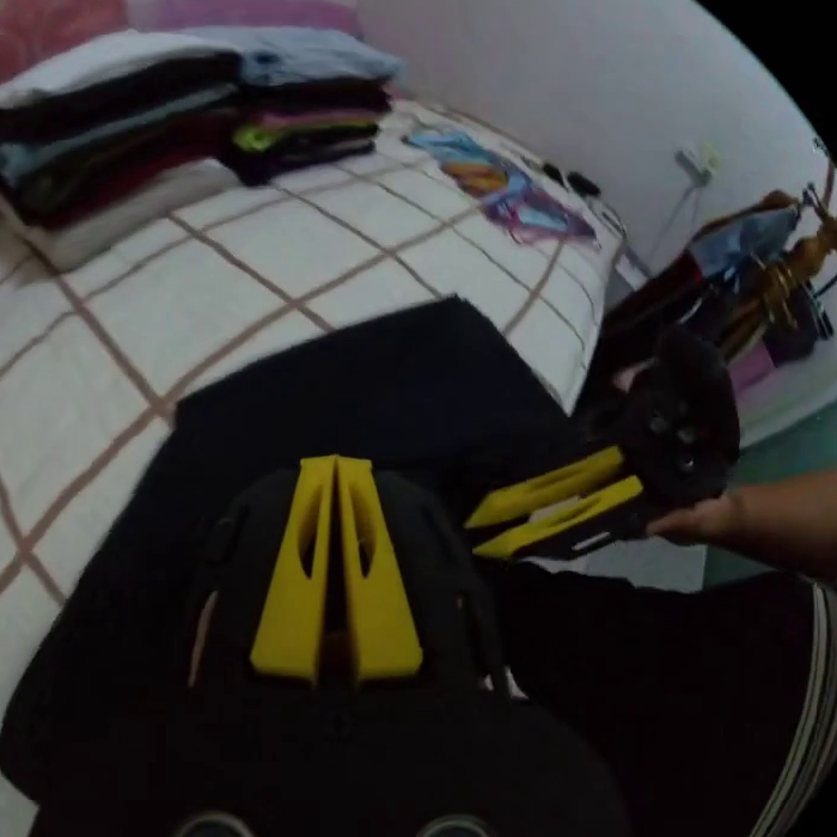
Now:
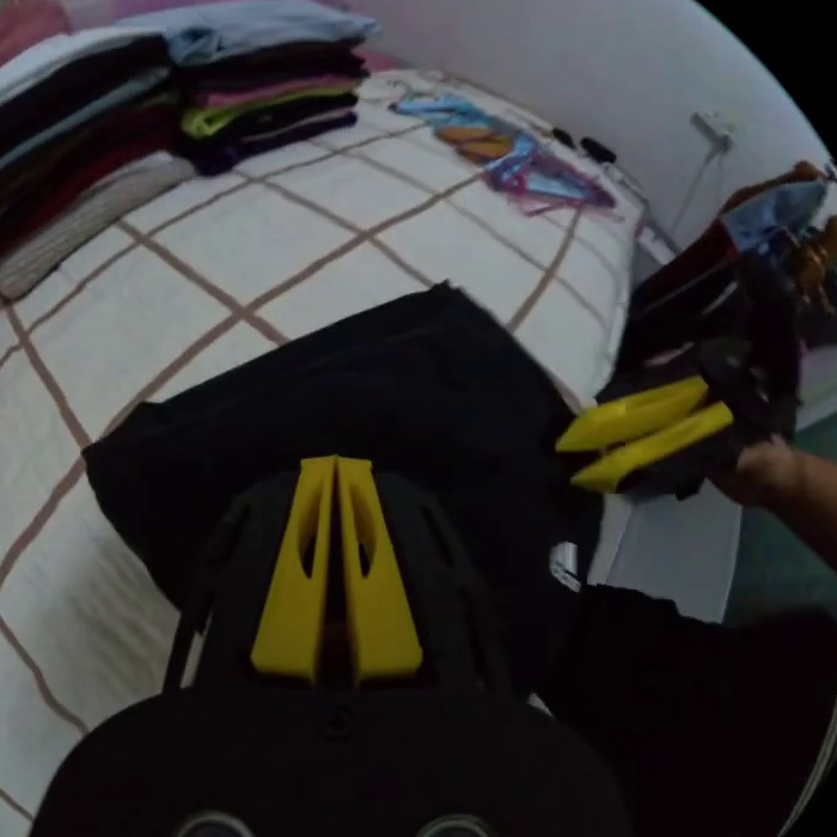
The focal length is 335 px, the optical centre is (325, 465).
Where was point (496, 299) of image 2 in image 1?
[494, 311]
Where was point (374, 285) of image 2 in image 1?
[399, 292]
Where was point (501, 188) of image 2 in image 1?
[497, 219]
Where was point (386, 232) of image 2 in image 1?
[404, 251]
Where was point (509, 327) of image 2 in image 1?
[504, 334]
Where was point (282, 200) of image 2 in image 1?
[318, 215]
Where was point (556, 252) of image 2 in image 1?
[541, 277]
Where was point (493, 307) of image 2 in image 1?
[493, 318]
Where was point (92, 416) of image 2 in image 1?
[159, 375]
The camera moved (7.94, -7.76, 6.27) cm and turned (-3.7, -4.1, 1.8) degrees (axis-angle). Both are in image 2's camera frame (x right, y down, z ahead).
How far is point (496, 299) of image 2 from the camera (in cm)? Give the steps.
Same point in image 1: (494, 311)
Lens distortion: too large to triangulate
Depth ≈ 43.0 cm
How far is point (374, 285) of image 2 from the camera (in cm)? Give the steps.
Same point in image 1: (399, 292)
Lens distortion: too large to triangulate
Depth ≈ 40.9 cm
